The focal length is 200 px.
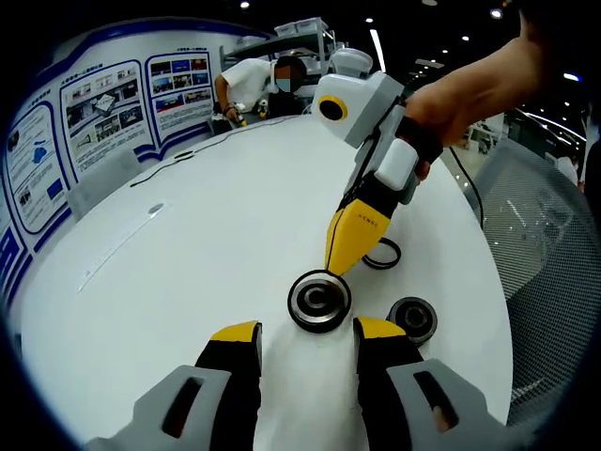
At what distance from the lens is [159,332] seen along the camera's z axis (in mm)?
136

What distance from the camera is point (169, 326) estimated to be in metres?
0.14

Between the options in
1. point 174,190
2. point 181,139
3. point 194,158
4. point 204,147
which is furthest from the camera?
point 181,139

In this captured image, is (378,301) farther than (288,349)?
Yes

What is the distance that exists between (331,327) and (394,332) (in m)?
0.06

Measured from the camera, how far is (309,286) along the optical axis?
0.511ft

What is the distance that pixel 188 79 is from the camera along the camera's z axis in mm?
1529

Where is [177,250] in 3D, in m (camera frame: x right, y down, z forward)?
(-0.170, 0.026, 0.230)

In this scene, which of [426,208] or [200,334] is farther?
[426,208]

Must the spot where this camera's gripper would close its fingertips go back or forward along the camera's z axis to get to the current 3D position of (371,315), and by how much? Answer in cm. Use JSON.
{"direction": "forward", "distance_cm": 3.2}

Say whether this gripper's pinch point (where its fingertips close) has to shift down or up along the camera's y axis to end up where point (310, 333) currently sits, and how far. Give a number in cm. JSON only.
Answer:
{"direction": "down", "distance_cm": 2.1}

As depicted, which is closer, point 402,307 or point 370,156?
point 402,307

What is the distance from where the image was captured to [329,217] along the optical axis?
0.854 ft

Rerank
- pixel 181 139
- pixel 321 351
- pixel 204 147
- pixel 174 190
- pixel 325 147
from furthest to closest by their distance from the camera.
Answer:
pixel 181 139 → pixel 204 147 → pixel 325 147 → pixel 174 190 → pixel 321 351

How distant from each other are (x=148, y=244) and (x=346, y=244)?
298mm

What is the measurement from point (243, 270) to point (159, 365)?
0.14 meters

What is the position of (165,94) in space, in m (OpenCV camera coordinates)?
(-1.505, -1.483, 1.382)

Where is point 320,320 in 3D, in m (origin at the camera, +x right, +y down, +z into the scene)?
(0.012, 0.064, 0.132)

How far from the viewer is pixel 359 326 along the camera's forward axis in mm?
101

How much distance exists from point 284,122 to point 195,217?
104.2cm

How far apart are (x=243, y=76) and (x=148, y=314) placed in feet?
5.02

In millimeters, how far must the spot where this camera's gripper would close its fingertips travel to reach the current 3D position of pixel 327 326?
27

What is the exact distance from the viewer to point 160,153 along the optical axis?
1.66 meters

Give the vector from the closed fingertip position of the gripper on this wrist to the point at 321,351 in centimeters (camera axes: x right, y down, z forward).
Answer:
(0.9, 3.1, 1.2)

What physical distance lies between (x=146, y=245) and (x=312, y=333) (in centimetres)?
28.2

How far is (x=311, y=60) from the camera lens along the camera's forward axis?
1.72 m

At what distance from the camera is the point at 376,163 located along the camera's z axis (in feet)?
0.38
